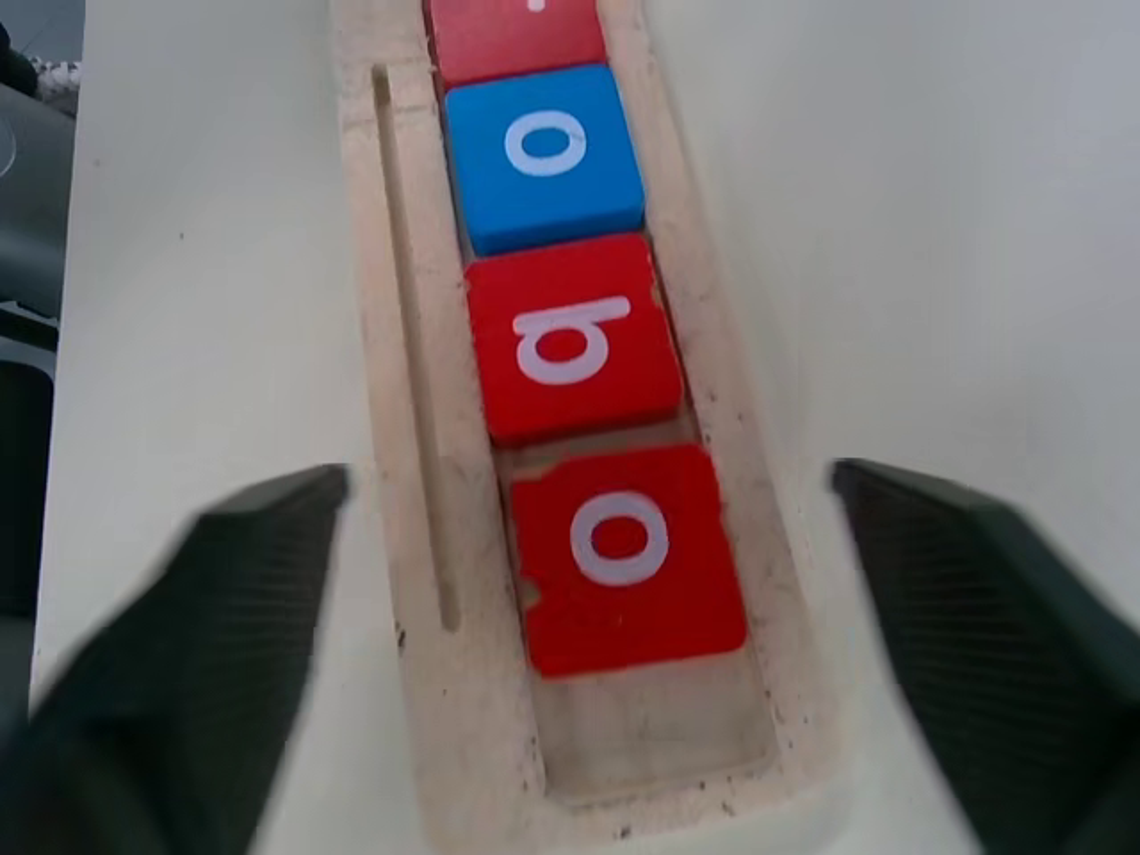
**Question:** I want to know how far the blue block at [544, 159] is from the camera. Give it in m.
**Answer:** Close to 0.118 meters.

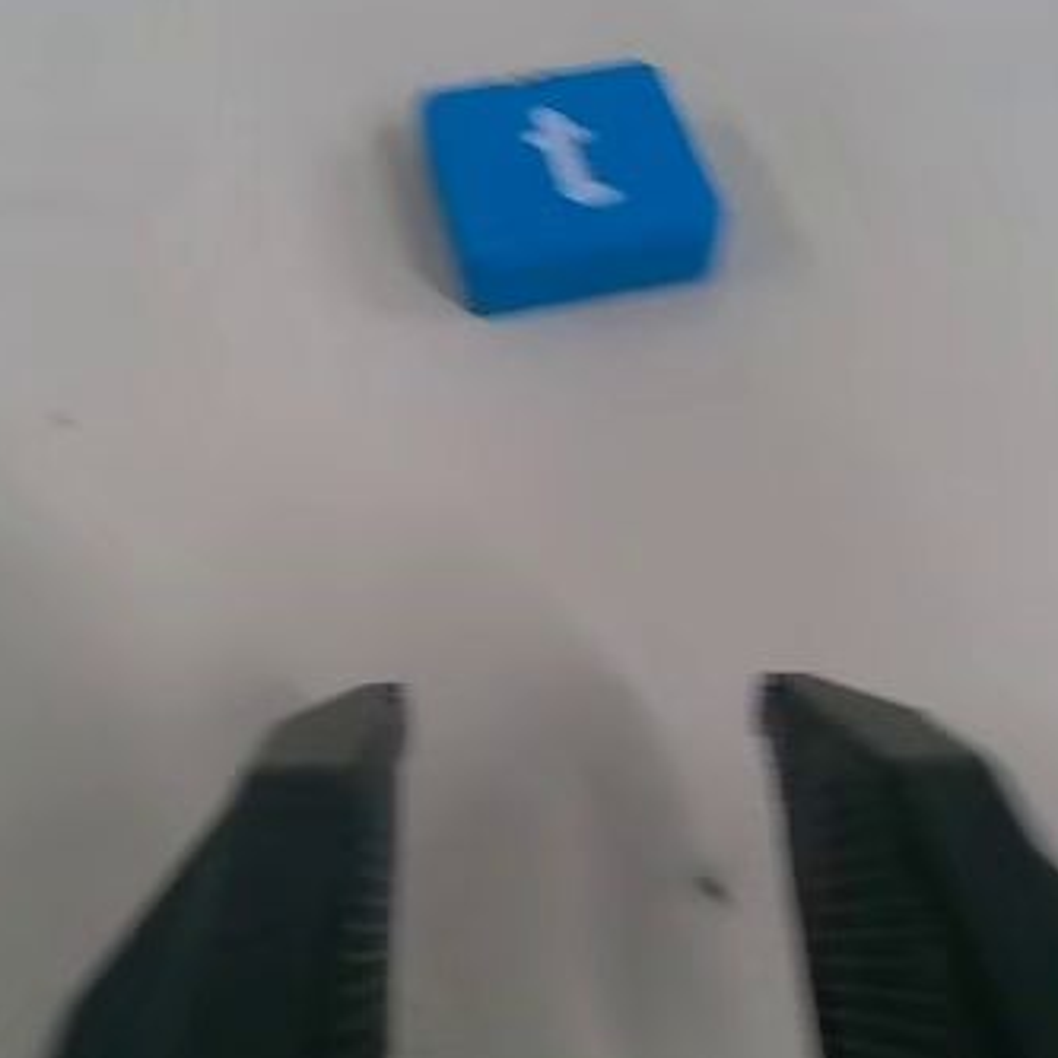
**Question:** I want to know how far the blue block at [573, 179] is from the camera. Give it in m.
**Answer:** Close to 0.142 meters.

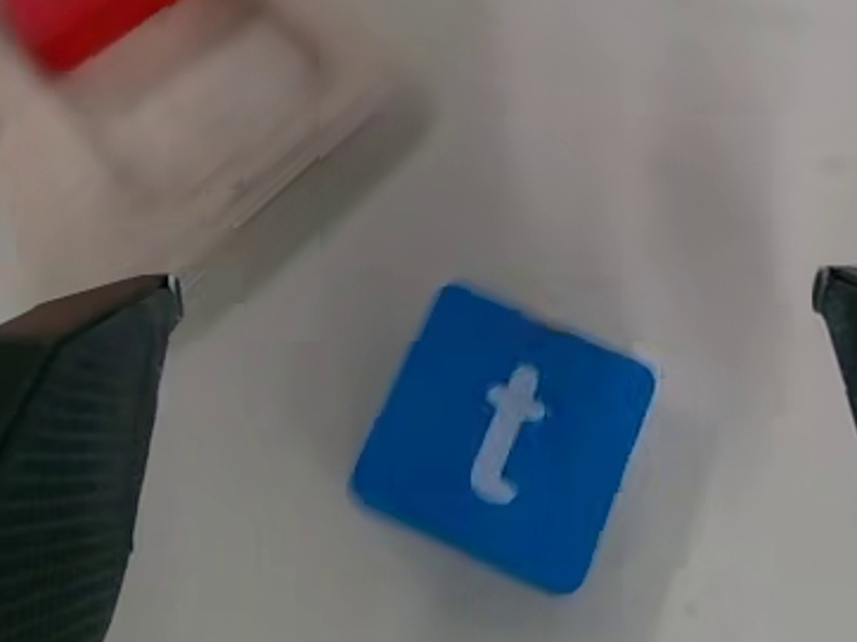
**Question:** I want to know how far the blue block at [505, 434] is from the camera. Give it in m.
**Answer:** Close to 0.117 meters.

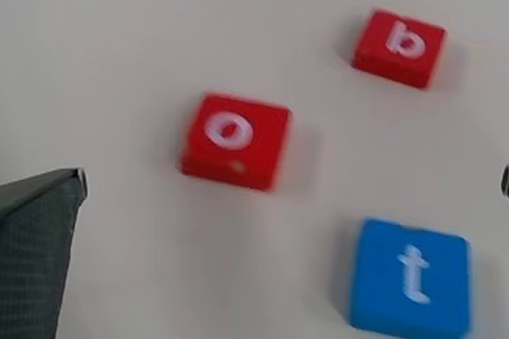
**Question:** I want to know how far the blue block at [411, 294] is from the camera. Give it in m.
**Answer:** Close to 0.174 meters.

